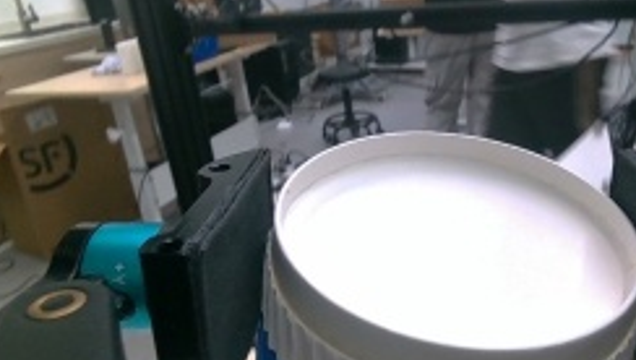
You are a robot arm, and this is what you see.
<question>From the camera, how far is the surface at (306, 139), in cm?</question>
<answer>352.4 cm</answer>
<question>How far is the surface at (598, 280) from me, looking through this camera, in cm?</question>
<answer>8.0 cm</answer>
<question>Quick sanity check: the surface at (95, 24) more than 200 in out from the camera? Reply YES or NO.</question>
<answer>NO</answer>
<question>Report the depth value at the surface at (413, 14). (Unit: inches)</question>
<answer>39.6 in</answer>
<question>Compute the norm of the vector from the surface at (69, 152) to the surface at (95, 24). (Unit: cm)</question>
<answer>86.8 cm</answer>
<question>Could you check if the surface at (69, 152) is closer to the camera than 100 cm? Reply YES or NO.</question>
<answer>NO</answer>
